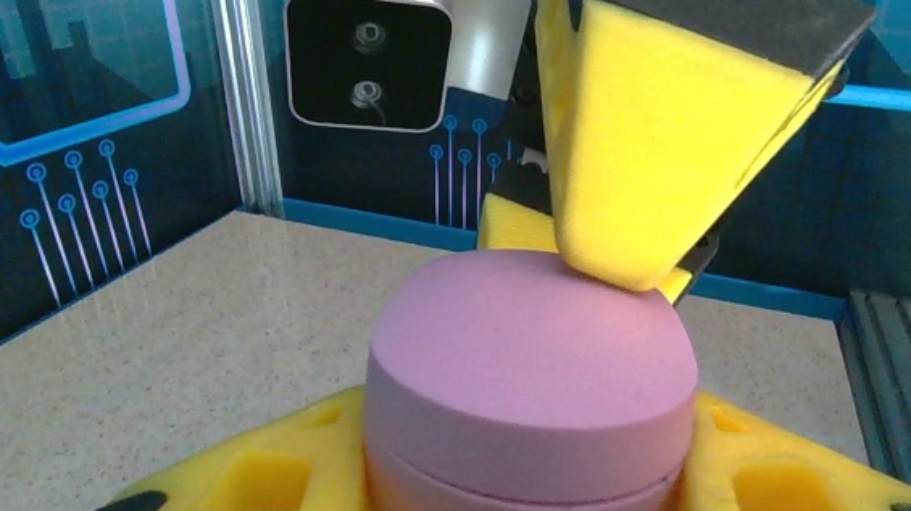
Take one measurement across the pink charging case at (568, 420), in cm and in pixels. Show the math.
Real span: about 3.5 cm
Edge pixels: (365, 420), (692, 420)
Apparent span = 692 - 365 = 327 px
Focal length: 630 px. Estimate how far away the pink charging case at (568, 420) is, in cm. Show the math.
Distance = focal length * real span / apparent span = 630 * 3.5 / 327 = 6.7 cm
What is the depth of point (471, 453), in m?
0.06
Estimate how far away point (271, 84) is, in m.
0.79
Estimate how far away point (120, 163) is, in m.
0.65
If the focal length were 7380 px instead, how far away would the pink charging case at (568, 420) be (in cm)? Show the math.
Distance = focal length * real span / apparent span = 7380 * 3.5 / 327 = 79.0 cm
